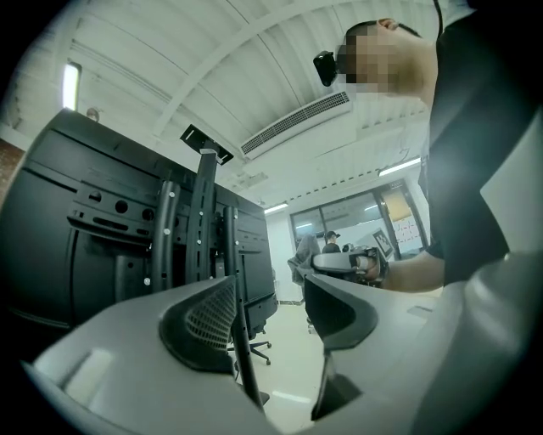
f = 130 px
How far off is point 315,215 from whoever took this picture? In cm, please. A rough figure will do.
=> I'd estimate 377cm.
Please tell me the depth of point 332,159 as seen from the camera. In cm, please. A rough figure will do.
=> Depth: 224cm.
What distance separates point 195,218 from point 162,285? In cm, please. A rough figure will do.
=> 21cm
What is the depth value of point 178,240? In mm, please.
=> I'd estimate 296mm.
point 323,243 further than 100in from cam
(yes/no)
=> Yes.
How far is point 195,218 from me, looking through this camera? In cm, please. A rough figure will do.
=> It's roughly 36cm from the lens.
